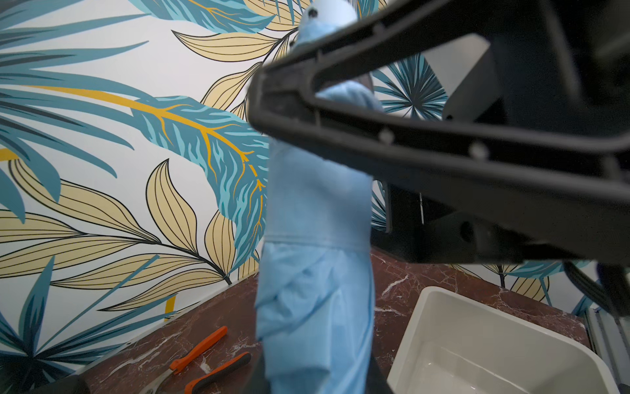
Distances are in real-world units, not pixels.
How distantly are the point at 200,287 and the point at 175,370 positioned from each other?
0.201 metres

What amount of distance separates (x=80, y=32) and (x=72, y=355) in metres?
0.544

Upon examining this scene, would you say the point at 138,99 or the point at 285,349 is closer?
the point at 285,349

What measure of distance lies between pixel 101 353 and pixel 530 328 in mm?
774

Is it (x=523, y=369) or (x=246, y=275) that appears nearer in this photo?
(x=523, y=369)

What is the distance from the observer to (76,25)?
35.5 cm

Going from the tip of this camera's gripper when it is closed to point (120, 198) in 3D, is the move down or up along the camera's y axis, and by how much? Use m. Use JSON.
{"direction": "up", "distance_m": 0.047}

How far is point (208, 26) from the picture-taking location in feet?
1.613

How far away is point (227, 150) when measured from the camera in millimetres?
573

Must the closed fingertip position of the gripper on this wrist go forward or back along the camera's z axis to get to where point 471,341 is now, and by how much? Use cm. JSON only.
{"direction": "forward", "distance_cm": 28.4}

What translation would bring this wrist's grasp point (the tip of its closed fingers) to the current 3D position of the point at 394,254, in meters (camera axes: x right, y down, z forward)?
(0.047, -0.019, 0.034)

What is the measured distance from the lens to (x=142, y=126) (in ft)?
1.436

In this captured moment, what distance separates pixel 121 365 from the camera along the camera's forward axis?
0.419 metres

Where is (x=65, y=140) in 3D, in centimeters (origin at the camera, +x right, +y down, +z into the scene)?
(-41.5, -8.8, 36.7)

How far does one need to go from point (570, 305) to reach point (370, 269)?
835 mm

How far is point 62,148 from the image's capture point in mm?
365

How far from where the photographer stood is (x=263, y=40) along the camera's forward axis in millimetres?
592

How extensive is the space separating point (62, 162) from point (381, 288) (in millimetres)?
714

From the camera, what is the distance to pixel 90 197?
399mm

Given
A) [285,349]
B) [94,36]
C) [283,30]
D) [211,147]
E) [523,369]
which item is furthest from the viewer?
[283,30]

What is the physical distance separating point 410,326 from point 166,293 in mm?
535

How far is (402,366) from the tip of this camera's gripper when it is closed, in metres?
0.246

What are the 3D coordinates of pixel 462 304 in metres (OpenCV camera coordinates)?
(0.253, 0.173, 0.375)

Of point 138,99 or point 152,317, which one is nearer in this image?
point 138,99

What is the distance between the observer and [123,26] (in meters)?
0.394

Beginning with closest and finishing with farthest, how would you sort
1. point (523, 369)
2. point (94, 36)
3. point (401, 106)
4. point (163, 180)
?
point (523, 369) < point (94, 36) < point (163, 180) < point (401, 106)

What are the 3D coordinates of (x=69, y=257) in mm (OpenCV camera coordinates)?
(-438, 102, 392)
